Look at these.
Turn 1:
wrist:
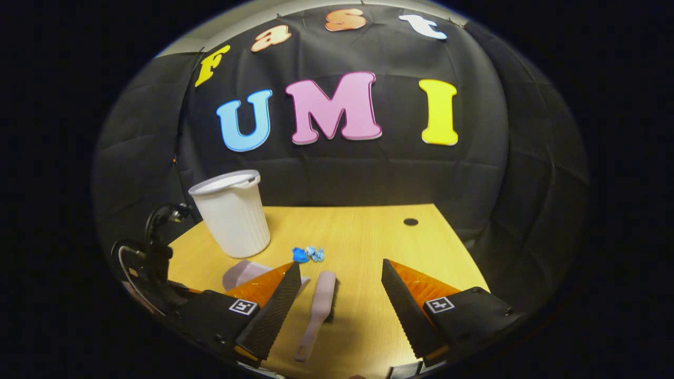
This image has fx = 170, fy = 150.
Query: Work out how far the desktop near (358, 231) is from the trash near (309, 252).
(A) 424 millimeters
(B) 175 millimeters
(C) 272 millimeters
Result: (B) 175 millimeters
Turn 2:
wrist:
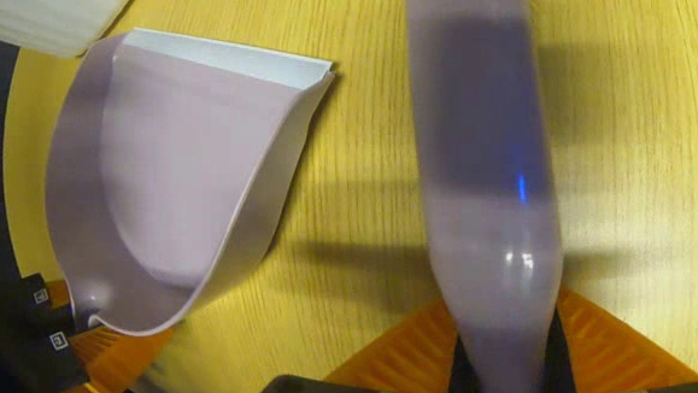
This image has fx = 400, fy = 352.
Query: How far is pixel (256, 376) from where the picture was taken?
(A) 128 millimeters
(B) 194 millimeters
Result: (B) 194 millimeters
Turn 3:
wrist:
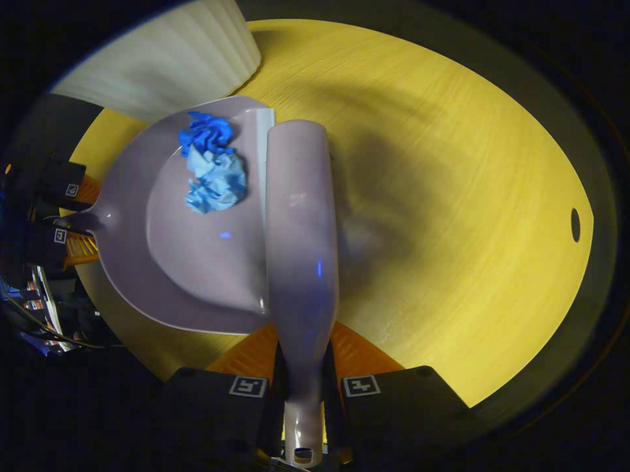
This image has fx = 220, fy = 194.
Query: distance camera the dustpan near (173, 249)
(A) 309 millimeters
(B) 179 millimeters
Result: (B) 179 millimeters
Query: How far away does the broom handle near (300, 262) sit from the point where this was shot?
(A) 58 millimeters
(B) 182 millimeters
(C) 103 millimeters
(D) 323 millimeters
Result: (C) 103 millimeters
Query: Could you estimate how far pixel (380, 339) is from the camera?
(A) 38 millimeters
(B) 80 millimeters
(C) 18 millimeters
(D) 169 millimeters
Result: (D) 169 millimeters
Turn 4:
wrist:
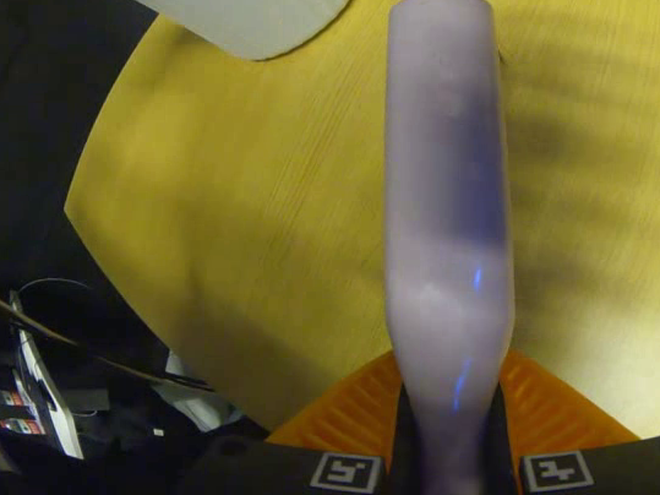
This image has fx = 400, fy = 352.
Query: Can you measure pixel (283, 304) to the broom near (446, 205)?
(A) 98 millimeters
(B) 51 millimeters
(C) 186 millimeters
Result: (C) 186 millimeters
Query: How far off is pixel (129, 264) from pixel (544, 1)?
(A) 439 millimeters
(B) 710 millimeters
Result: (A) 439 millimeters
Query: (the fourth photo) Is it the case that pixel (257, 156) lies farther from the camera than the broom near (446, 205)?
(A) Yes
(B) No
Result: (A) Yes
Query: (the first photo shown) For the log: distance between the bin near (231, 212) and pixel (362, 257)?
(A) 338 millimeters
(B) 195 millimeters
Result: (A) 338 millimeters
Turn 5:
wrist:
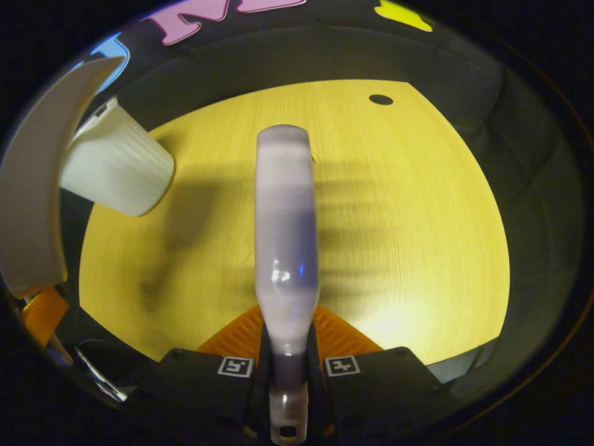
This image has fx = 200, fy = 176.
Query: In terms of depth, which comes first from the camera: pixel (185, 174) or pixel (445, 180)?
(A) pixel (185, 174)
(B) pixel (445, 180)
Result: (B) pixel (445, 180)
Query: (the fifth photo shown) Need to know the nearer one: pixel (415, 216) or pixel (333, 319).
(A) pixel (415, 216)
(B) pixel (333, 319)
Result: (B) pixel (333, 319)
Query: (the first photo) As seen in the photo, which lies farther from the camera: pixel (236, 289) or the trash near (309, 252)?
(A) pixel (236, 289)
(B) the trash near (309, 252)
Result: (B) the trash near (309, 252)
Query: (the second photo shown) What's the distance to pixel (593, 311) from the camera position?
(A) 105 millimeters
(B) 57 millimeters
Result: (A) 105 millimeters
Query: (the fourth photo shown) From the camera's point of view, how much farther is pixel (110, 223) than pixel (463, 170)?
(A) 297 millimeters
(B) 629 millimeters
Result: (A) 297 millimeters
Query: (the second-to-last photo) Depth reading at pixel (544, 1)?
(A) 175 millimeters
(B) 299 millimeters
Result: (A) 175 millimeters
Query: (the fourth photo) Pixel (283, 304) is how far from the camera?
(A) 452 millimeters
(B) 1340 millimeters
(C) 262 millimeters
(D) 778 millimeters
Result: (C) 262 millimeters
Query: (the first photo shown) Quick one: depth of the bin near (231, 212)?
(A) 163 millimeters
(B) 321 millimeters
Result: (B) 321 millimeters
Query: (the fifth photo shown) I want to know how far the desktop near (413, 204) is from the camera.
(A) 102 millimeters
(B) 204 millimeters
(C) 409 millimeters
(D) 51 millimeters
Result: (B) 204 millimeters
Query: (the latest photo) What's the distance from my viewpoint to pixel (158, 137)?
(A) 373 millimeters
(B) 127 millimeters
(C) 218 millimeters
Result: (A) 373 millimeters
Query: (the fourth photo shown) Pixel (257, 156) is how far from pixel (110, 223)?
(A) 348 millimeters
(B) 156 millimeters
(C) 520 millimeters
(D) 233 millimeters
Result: (D) 233 millimeters
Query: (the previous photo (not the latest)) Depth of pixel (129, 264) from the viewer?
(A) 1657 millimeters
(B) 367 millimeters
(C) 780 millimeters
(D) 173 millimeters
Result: (B) 367 millimeters
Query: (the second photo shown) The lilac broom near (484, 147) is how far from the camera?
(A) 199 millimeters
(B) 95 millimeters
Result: (B) 95 millimeters
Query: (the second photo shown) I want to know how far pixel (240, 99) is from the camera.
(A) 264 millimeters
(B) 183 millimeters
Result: (B) 183 millimeters
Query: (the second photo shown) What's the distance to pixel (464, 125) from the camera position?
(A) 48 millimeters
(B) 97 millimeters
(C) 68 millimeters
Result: (B) 97 millimeters
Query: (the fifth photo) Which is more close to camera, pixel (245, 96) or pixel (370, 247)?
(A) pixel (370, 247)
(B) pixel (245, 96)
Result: (A) pixel (370, 247)
